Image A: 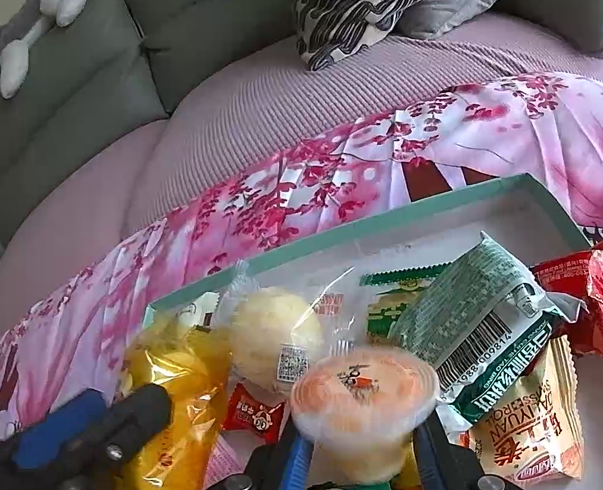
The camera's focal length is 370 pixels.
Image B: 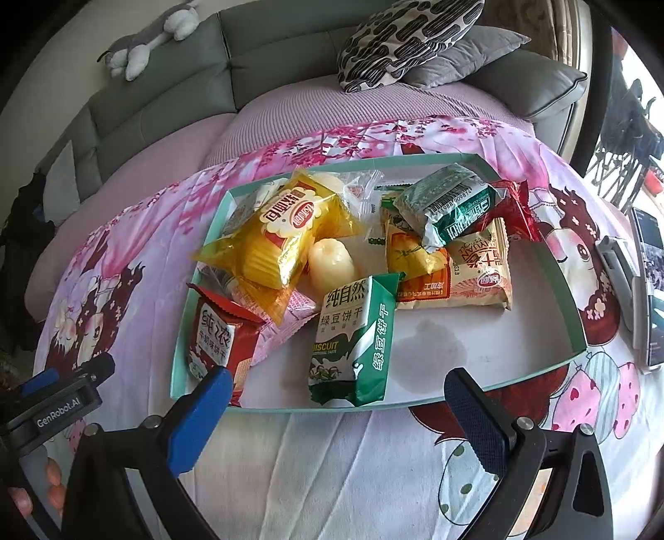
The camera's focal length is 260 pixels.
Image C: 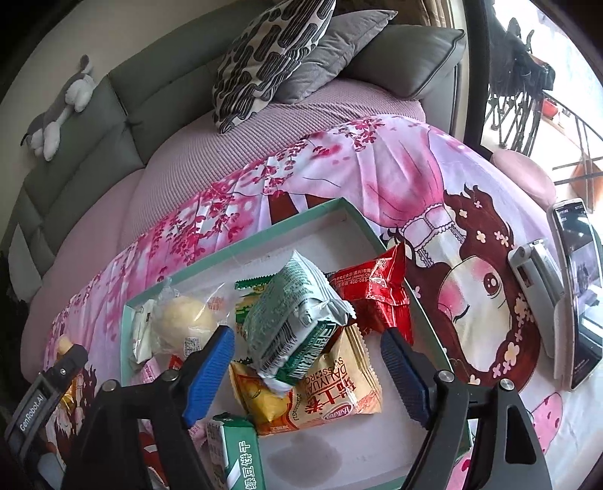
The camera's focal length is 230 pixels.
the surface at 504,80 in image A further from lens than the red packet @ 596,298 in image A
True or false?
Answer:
true
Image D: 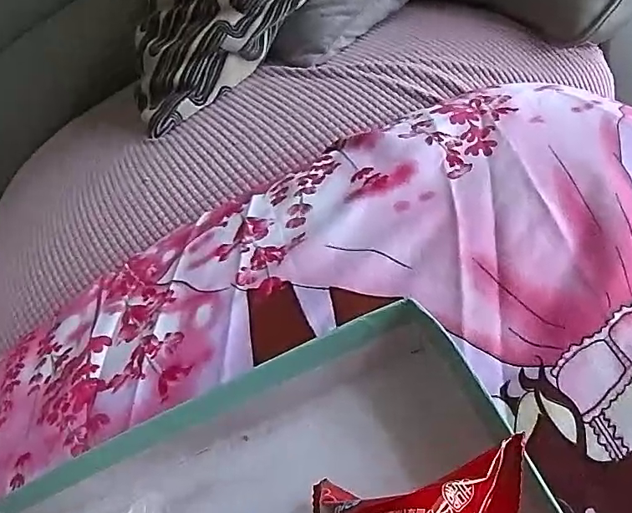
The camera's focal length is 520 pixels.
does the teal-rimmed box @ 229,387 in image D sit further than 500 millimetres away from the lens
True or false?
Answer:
false
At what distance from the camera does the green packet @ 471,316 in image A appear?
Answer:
120 millimetres
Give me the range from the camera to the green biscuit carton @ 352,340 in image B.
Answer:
132 millimetres
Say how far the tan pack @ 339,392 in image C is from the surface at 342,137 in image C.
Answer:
329 millimetres
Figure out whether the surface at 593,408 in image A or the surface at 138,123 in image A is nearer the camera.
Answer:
the surface at 593,408 in image A
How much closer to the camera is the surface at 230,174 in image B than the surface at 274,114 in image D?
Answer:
108 millimetres
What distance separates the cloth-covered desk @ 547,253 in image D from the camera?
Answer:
230 millimetres
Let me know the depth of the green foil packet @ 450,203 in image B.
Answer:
140 millimetres
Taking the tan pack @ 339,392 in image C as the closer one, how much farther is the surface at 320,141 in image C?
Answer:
202 millimetres
